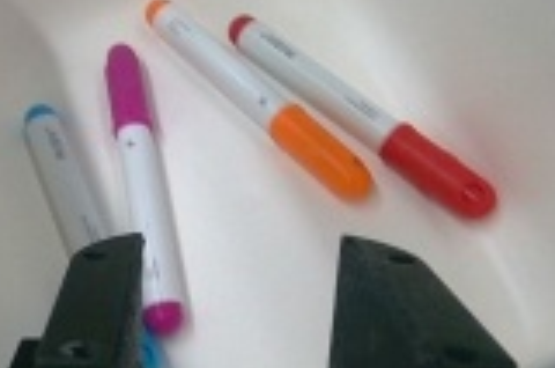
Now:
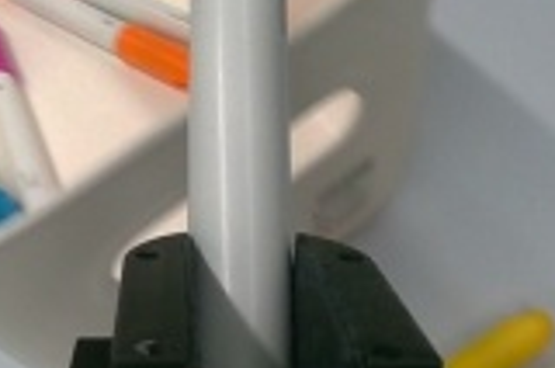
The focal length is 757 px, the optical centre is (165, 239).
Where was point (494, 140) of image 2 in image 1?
out of view
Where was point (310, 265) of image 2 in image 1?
on the gripper
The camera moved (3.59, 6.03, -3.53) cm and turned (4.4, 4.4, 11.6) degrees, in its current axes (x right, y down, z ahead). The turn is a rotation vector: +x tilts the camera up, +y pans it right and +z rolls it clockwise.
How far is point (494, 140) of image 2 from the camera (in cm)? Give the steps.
Same point in image 1: out of view, so can't triangulate
Depth ≈ 30.9 cm
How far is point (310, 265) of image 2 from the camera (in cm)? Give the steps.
Same point in image 1: it moves with the camera, so can't triangulate
Depth ≈ 9.6 cm
